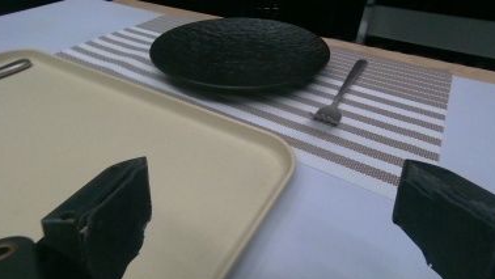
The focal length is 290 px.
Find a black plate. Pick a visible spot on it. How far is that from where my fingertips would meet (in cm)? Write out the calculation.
Where the fingertips would meet: pixel (265, 173), depth ≈ 11.2 cm
Black plate: pixel (235, 53), depth ≈ 35.7 cm
Ahead = object depth − fingertip depth = 35.7 − 11.2 = 24.5 cm
Right of the fingertips ≈ -1.9 cm
Down from the fingertips ≈ -13.7 cm
Straight-line distance = √(ahead² + right² + down²) = √(24.5² + (-1.9)² + (-13.7)²) = 28.1 cm
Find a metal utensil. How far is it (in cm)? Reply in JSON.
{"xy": [329, 114], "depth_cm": 26.3}
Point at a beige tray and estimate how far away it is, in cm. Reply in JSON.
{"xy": [60, 121], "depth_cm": 25.4}
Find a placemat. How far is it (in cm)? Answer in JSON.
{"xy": [389, 130], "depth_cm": 25.5}
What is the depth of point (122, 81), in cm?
28.6
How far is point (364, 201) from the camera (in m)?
0.194
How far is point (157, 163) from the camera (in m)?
0.217
